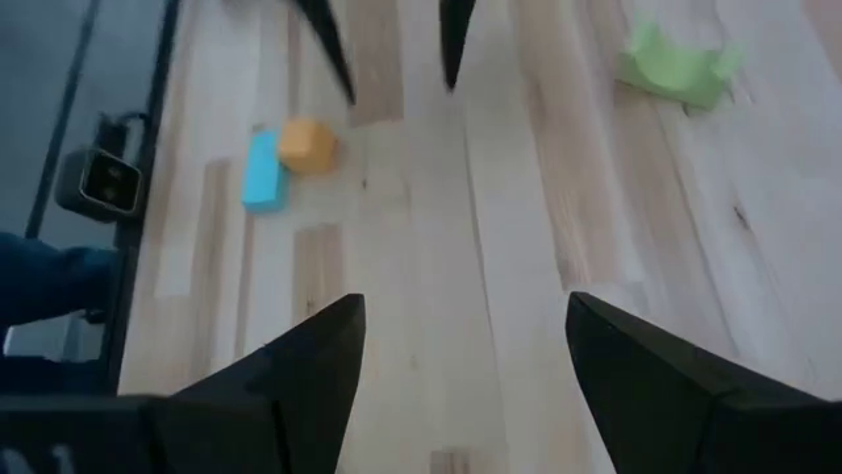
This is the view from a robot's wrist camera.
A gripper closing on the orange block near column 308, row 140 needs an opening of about 4.1 cm.
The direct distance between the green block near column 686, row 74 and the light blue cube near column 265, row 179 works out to 28.8 cm.
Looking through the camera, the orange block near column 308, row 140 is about 29.6 cm away.
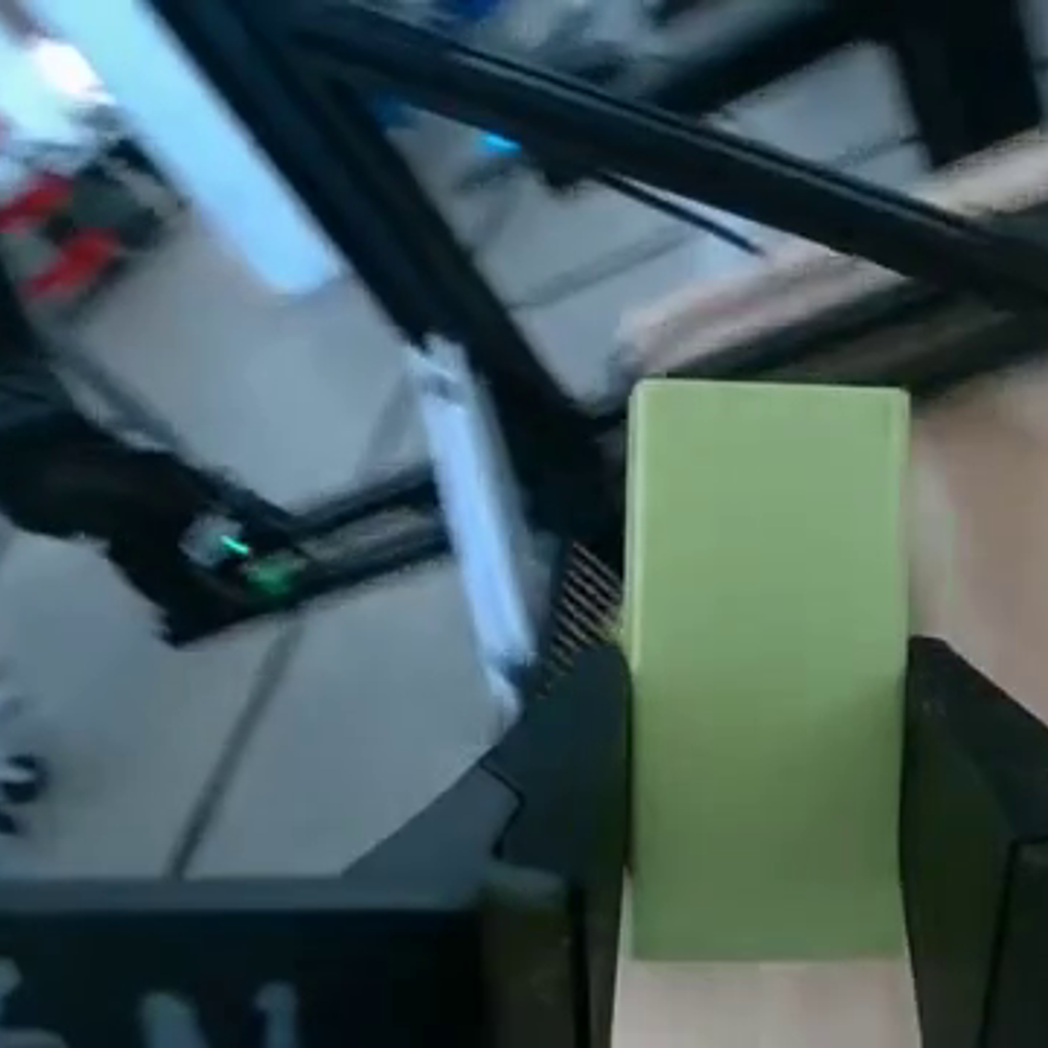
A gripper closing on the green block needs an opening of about 2.7 cm.
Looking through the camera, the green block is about 9.6 cm away.
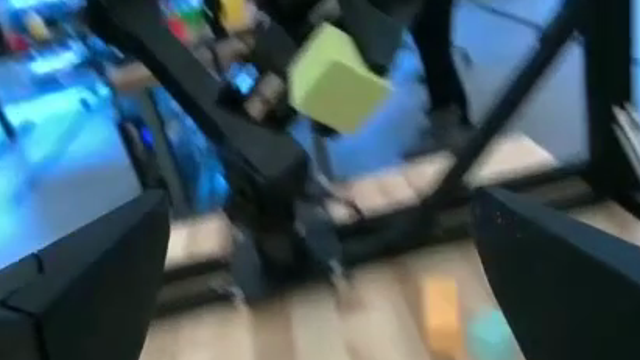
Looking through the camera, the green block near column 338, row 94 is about 20.9 cm away.
